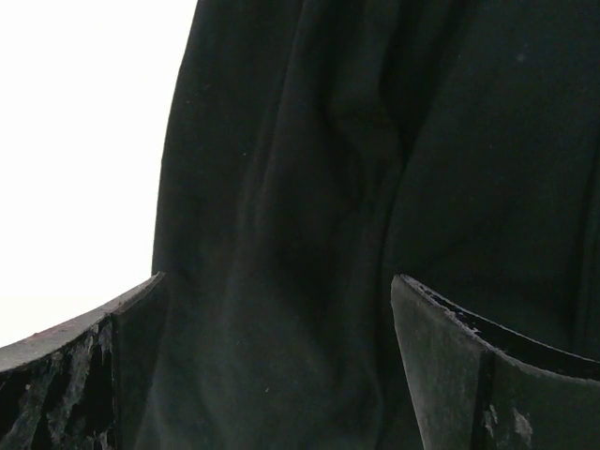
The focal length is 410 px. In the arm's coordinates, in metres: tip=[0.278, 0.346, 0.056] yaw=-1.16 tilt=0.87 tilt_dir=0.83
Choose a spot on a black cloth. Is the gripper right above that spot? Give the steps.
Black cloth: at (438, 141)
Spot straight below the gripper: (315, 267)
Error right in the image ≈ 0.050 m
Error up in the image ≈ 0.054 m
Image right, in the arm's axes = (cos(yaw), sin(yaw)) = (cos(-1.16), sin(-1.16)) = (0.399, -0.917)
Image up, in the arm's axes = (-sin(yaw), cos(yaw)) = (0.917, 0.399)
Move = error right × image right + error up × image up = 0.050 × (0.399, -0.917) + 0.054 × (0.917, 0.399) = (0.069, -0.024) m
New position = tip + move = (0.278, 0.346) + (0.069, -0.024) = (0.347, 0.322) m
Distance to move = √(0.069² + (-0.024)²) = 0.073 m
Lined up (within 0.02 m)? 0.073 ≥ 0.02, so no
